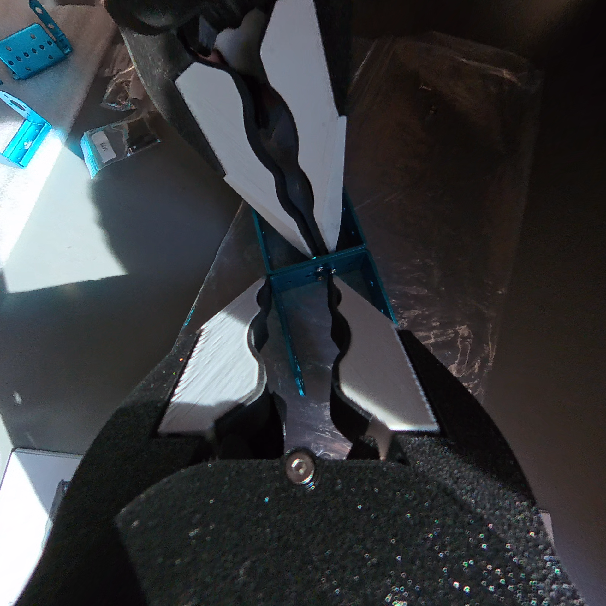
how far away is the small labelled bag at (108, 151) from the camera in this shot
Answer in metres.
About 0.199 metres
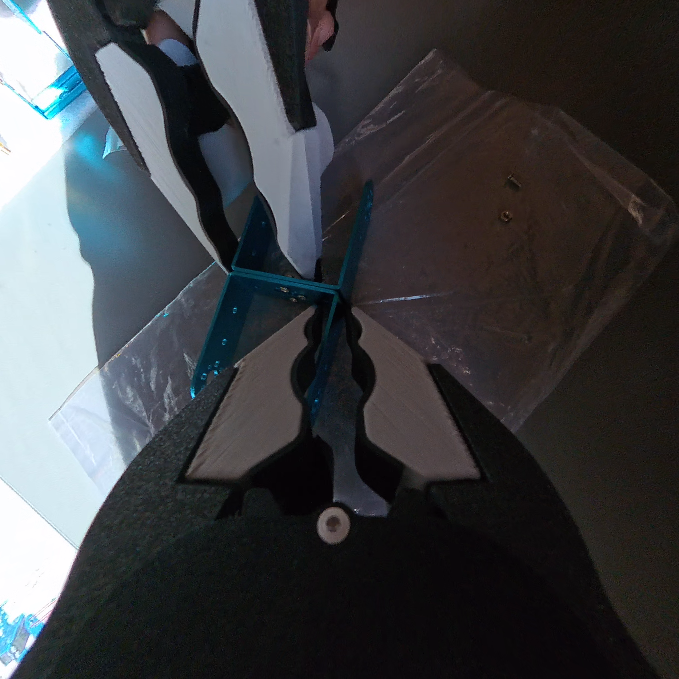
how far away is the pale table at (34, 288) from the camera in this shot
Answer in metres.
About 0.184 metres
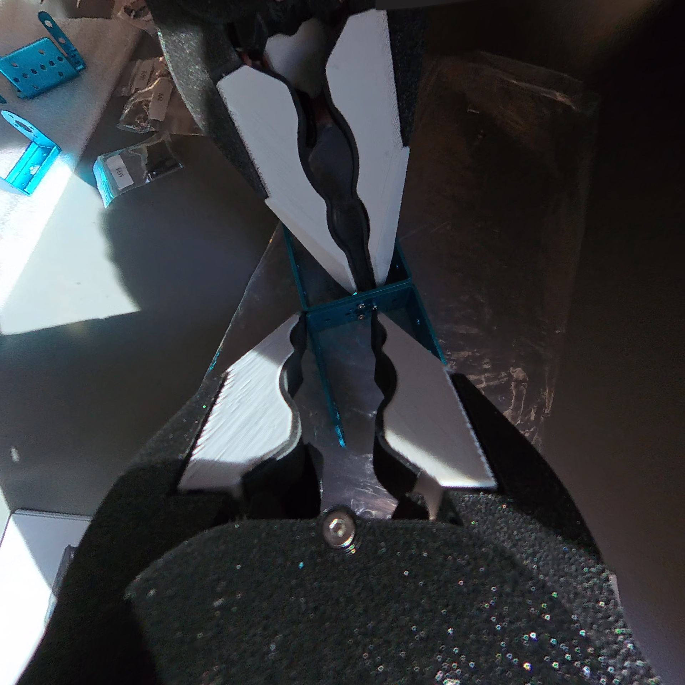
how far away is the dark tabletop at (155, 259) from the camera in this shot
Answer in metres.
About 0.185 metres
